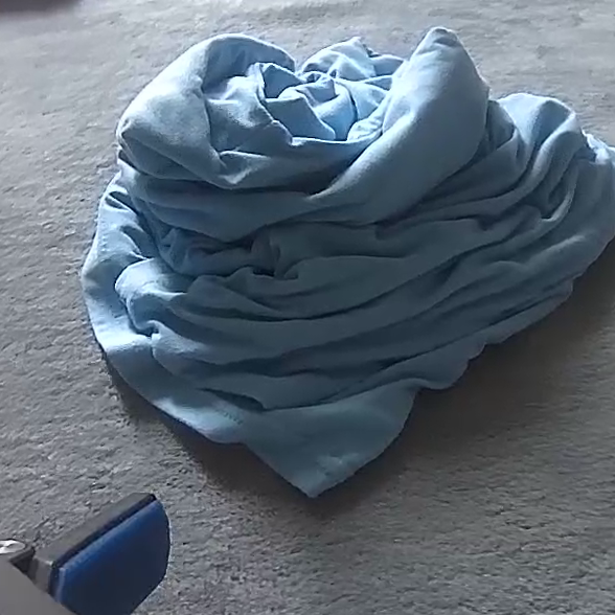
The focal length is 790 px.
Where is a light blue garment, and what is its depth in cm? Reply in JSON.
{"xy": [315, 237], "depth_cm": 30.8}
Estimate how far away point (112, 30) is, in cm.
48.3
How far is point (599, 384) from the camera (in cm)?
32.1
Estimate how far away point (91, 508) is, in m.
0.266
